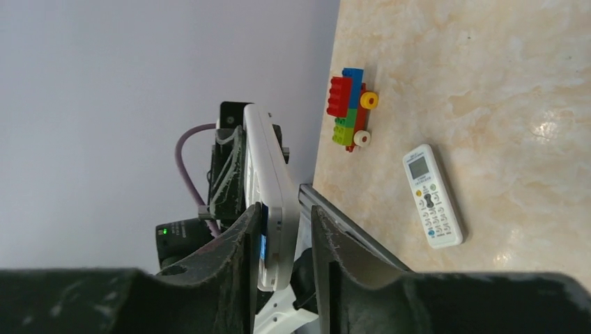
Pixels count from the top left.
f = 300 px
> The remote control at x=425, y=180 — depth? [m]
0.390
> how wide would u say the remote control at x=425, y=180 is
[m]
0.044
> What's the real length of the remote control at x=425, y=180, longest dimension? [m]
0.131
